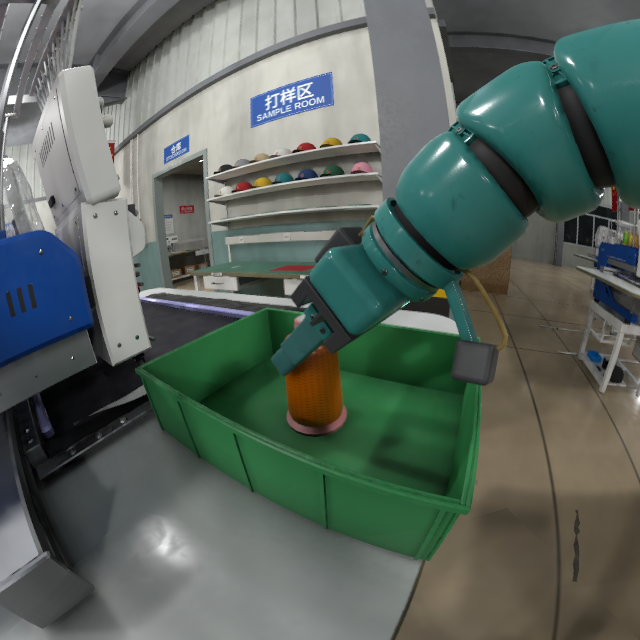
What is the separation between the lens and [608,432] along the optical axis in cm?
100.1

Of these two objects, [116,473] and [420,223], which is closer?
[420,223]

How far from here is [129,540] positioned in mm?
131

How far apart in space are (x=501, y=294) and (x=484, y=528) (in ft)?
14.566

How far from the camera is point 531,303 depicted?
11.955 feet

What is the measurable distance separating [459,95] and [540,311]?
563.1 cm

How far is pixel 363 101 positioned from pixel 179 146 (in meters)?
2.369

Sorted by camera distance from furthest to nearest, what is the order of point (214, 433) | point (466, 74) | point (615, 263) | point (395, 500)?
1. point (466, 74)
2. point (615, 263)
3. point (214, 433)
4. point (395, 500)

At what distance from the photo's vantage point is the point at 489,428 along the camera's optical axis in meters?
1.369

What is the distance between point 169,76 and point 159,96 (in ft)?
1.113

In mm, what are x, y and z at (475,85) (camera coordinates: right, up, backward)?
(3539, 5337, -3985)

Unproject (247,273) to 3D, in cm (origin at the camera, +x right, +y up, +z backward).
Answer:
(-55.1, 35.4, -204.1)

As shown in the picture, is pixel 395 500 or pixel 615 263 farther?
pixel 615 263

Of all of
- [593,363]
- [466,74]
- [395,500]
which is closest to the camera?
[395,500]

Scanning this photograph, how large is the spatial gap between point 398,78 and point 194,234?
717.2 cm

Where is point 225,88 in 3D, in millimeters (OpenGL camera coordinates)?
(-1028, 2519, -2154)

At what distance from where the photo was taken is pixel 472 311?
3392 mm

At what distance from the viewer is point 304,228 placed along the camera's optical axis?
2.315 meters

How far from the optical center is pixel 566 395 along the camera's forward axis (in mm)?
1472

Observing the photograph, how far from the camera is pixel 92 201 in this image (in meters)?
0.231

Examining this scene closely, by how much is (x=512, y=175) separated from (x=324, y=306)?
0.125 m

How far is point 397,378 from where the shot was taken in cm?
34.4

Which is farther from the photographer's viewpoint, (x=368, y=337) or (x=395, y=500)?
(x=368, y=337)
